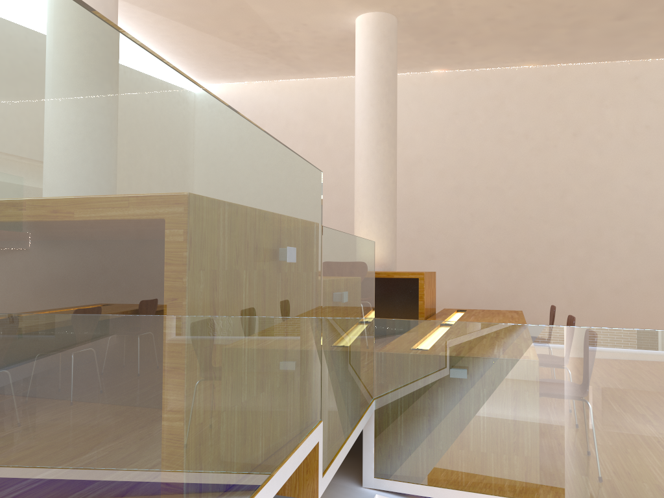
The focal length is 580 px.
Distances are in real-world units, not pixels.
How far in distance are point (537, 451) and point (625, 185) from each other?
4.99m

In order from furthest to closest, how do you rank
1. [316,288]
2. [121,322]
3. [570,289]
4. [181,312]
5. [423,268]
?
[423,268], [570,289], [316,288], [181,312], [121,322]

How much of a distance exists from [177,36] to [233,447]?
6215 mm

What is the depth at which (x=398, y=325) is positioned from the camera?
9.07ft

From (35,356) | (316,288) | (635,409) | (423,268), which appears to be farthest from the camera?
(423,268)

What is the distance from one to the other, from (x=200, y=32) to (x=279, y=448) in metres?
5.83

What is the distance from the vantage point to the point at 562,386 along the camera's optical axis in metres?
2.49

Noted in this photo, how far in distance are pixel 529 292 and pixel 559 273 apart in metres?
0.40

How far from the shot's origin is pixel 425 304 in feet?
15.5

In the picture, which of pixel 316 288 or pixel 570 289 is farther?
pixel 570 289

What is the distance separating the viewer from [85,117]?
648 millimetres

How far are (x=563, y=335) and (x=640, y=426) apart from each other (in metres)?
0.46

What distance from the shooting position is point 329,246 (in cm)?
186

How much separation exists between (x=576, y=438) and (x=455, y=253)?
472 centimetres

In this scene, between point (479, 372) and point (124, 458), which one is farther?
point (479, 372)

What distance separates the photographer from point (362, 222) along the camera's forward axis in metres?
5.67

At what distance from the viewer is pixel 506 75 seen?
22.9ft

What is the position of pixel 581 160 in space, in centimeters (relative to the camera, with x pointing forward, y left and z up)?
(670, -291, 103)

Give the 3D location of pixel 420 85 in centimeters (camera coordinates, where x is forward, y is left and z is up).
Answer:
(728, -112, 207)

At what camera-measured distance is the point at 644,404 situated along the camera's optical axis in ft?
7.78

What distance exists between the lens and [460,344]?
2653mm

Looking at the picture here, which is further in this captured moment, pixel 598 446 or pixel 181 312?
pixel 598 446

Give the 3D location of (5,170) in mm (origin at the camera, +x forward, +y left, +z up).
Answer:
(534, 303, 73)
